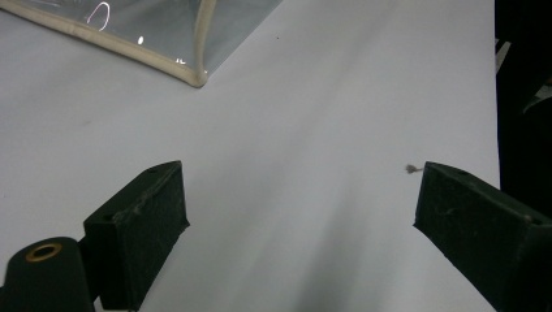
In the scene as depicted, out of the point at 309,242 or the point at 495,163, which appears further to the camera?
the point at 495,163

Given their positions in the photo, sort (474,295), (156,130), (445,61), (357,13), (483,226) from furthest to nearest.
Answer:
(357,13), (445,61), (156,130), (474,295), (483,226)

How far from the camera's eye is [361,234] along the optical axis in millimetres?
156

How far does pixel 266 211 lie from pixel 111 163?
96 millimetres

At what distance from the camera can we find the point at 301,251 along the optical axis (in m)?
0.148

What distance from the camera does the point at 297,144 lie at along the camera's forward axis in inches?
7.38

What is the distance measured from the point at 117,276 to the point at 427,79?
10.10 inches

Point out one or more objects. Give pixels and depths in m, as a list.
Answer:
- bag (189, 72): 0.212 m

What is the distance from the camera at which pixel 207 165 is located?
172 mm

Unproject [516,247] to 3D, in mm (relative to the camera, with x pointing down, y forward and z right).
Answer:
(21, 63, 54)

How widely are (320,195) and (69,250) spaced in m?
0.129

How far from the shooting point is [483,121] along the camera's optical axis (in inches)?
8.49

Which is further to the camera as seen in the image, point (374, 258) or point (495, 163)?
point (495, 163)

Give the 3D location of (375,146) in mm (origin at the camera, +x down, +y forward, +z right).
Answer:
(-7, 193, 68)

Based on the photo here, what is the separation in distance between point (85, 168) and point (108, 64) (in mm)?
93

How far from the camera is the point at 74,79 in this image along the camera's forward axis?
20.1 centimetres

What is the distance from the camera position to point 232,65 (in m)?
0.226

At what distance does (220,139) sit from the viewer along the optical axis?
0.184 meters
